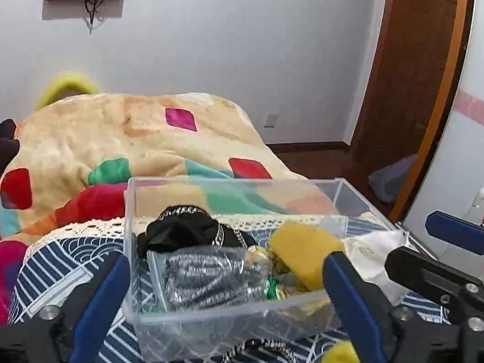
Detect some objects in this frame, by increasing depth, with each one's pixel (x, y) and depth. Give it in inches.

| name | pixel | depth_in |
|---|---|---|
| clear plastic bin | [305, 299] | 6.5 |
| clear plastic bag | [201, 277] | 7.2 |
| yellow sponge | [304, 249] | 7.7 |
| black fabric pouch | [177, 227] | 8.7 |

